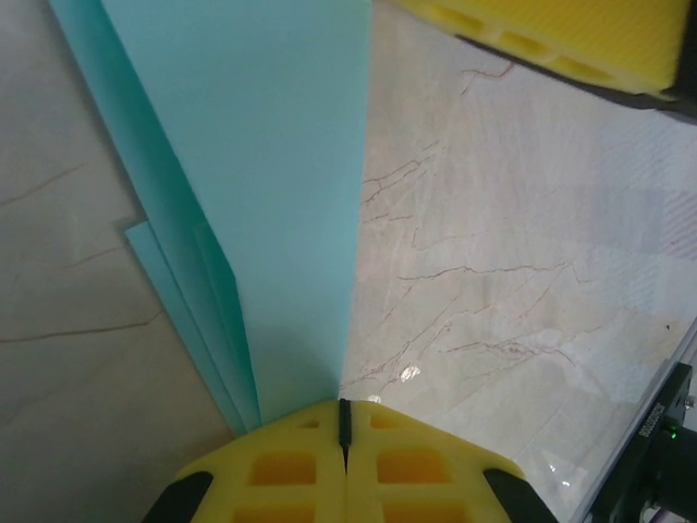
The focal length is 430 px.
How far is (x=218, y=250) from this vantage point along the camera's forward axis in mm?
69

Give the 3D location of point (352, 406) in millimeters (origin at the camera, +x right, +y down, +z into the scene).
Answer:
(2, 29, 85)

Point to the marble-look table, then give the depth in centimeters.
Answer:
(490,274), 13.0 centimeters

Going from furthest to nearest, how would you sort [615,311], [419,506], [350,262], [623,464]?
[623,464], [615,311], [350,262], [419,506]

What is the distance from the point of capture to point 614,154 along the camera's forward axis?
0.18 meters

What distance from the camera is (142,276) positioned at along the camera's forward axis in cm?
6.2

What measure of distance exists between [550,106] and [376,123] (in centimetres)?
8.0

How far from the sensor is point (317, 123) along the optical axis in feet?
0.26

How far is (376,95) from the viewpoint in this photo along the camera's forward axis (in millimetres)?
86

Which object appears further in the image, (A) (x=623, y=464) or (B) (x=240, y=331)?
(A) (x=623, y=464)

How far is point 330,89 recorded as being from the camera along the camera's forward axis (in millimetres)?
79

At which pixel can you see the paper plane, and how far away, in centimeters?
[284,163], 7.5 centimeters

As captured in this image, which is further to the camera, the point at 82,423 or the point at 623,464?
the point at 623,464

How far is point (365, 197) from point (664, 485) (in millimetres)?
355

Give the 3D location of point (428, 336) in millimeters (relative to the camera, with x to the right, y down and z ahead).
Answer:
(23, 19, 114)

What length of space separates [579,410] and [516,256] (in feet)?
0.41

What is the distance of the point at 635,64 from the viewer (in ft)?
0.20

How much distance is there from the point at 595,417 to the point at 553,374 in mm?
83

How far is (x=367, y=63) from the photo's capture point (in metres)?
0.08
